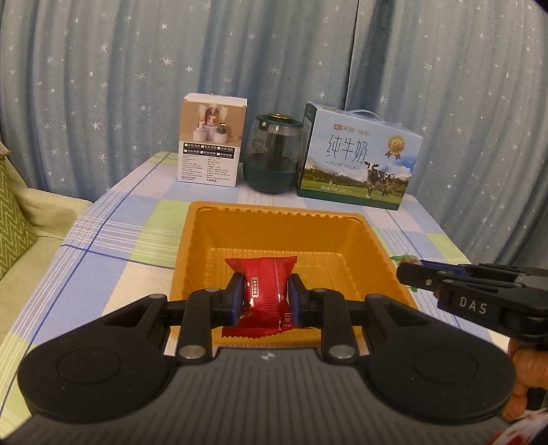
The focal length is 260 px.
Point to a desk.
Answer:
(120, 233)

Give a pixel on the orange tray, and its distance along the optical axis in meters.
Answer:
(284, 226), 0.384 meters

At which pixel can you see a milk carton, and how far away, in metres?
(358, 157), 0.540 metres

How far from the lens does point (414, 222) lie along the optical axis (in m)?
0.576

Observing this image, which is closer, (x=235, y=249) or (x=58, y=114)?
(x=235, y=249)

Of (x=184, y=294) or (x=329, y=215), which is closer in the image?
(x=184, y=294)

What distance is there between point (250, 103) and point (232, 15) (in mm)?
281

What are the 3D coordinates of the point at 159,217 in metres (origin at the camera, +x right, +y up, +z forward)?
(-0.192, -0.001, 0.427)

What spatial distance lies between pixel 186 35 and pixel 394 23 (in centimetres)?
58.7

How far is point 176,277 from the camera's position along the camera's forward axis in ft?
0.799

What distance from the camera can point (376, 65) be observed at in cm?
60.1

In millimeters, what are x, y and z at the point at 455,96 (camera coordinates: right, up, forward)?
(632, 404, 614)

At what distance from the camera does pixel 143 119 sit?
2.286ft

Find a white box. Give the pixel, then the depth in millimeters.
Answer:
(212, 139), 511 millimeters

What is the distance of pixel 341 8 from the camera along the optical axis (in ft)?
1.546

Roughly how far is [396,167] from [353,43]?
1.136 feet

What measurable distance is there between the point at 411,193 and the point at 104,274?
915 millimetres

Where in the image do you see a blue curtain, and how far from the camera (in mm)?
(274, 51), 649 mm

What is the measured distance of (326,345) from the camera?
63 mm

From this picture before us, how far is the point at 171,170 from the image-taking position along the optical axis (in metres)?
0.596

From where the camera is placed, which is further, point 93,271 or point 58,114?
point 58,114

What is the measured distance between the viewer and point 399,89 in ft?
2.065

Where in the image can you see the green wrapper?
[406, 258]
